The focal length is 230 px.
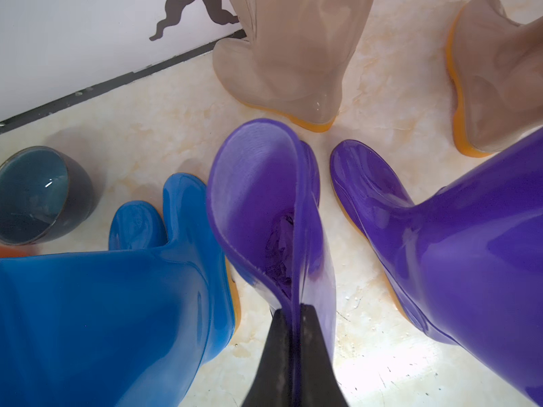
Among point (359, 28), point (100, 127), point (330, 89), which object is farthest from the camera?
point (100, 127)

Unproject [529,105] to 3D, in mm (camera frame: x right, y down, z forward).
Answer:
(286, -101, 225)

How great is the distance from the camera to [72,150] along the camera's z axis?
449 mm

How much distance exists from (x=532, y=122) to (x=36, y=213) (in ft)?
2.310

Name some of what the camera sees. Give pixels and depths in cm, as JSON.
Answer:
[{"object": "blue boots", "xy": [84, 309], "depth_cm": 14.0}]

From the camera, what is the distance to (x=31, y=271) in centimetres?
12.7

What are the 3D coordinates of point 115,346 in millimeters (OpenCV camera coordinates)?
(-91, 78, 145)

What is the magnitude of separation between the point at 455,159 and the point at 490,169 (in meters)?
0.291

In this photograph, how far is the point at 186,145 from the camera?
16.13 inches

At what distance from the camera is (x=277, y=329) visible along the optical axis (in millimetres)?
81

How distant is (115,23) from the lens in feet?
1.310

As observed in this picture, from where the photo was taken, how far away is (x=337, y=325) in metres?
0.324

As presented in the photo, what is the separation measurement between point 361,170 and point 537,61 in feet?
0.762

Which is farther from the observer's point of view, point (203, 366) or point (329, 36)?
point (203, 366)

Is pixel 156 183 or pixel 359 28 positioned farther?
pixel 156 183

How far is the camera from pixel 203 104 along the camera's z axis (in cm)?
41.8

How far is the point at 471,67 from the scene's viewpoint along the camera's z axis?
0.306 meters

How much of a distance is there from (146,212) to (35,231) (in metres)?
0.188
